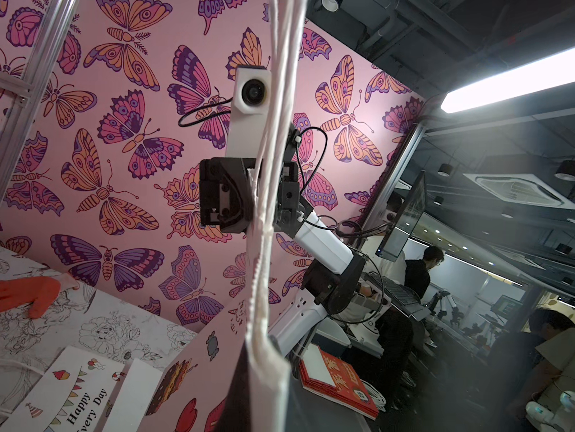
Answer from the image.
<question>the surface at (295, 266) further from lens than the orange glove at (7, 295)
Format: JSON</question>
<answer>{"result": true}</answer>
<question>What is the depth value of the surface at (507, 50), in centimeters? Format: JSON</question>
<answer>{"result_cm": 190.2}</answer>
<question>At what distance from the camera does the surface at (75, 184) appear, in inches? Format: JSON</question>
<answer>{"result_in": 24.6}</answer>
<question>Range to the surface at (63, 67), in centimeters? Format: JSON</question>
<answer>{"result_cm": 57.7}</answer>
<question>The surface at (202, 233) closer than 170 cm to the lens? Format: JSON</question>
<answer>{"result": true}</answer>
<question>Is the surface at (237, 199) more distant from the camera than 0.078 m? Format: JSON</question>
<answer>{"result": true}</answer>
